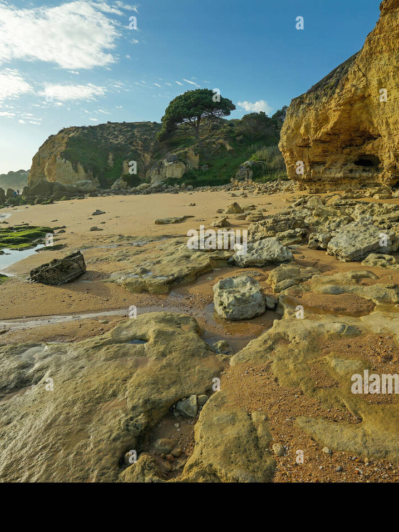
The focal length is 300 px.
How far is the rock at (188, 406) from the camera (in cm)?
387.1
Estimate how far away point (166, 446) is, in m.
3.436
